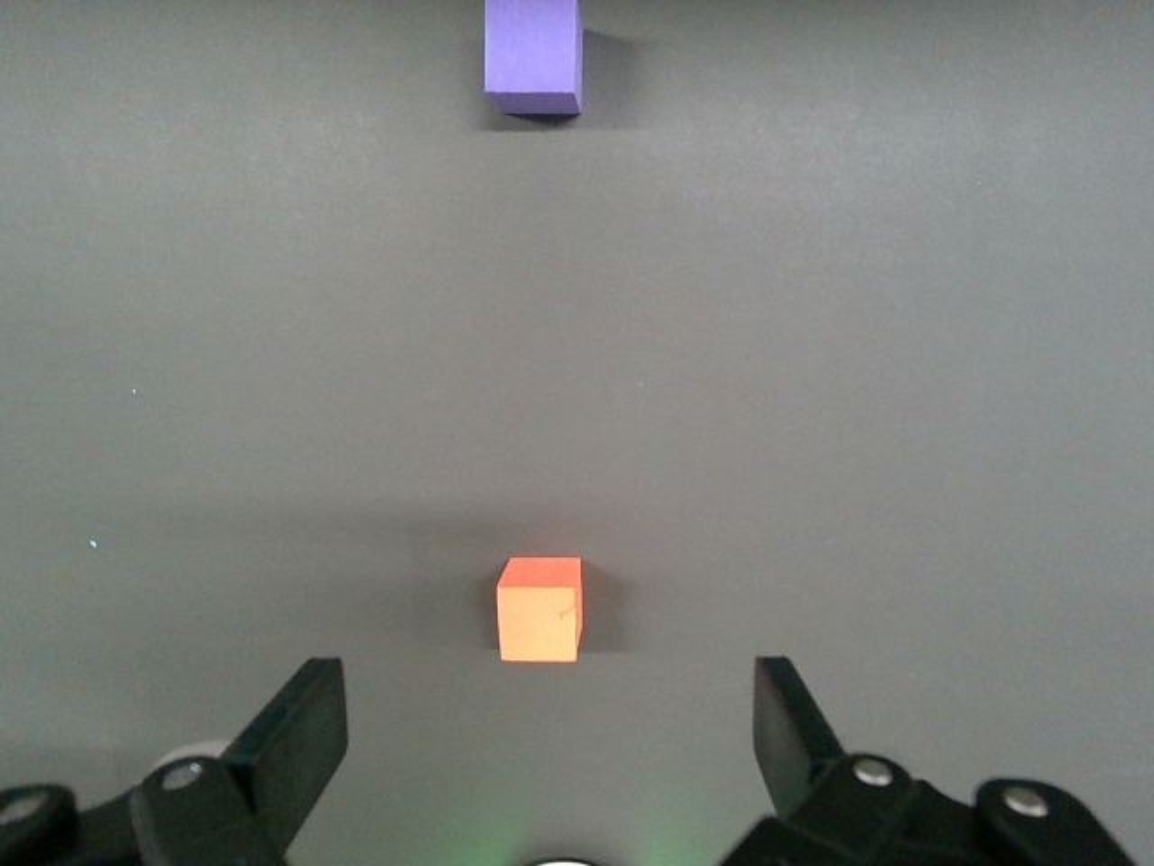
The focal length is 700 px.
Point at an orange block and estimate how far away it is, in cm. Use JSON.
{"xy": [541, 608], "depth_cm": 53.8}
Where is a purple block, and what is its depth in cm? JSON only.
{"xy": [532, 55], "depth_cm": 45.9}
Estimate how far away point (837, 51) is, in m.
0.49
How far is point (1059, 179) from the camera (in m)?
0.50
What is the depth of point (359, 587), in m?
0.60
